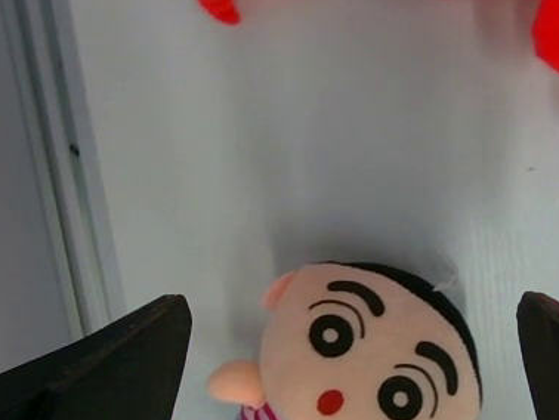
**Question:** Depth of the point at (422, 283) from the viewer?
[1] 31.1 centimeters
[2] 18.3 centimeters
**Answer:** [1] 31.1 centimeters

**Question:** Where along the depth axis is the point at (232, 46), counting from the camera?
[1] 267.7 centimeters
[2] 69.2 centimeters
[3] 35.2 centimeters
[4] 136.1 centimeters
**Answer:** [3] 35.2 centimeters

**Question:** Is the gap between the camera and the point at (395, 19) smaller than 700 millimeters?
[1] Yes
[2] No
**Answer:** [1] Yes

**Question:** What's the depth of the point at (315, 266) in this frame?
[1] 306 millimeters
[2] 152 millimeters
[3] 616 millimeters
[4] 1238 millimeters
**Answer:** [1] 306 millimeters

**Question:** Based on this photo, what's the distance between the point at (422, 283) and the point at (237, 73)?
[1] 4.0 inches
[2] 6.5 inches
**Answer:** [2] 6.5 inches

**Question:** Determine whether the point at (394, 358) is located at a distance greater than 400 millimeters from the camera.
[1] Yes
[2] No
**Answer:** [2] No

